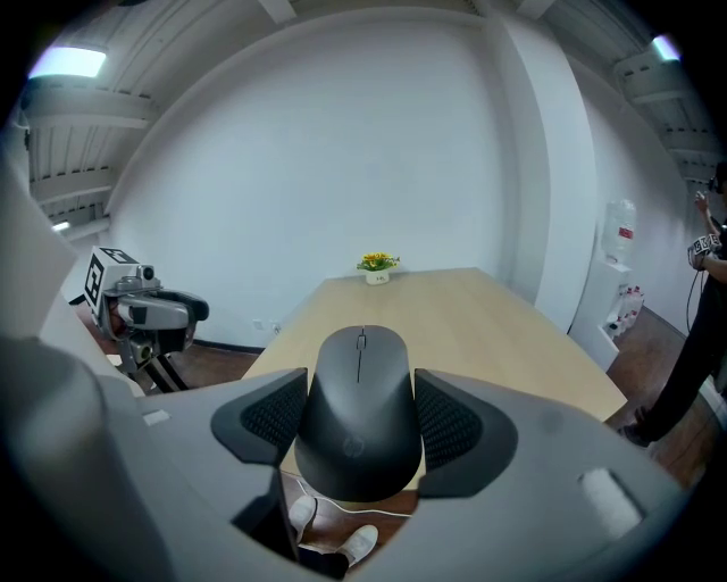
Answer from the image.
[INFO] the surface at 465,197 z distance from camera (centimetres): 83.0
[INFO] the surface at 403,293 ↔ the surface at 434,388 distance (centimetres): 72.9
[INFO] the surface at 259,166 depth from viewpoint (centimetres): 86.4
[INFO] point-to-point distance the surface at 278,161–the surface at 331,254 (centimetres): 67.8
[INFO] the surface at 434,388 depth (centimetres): 6.8
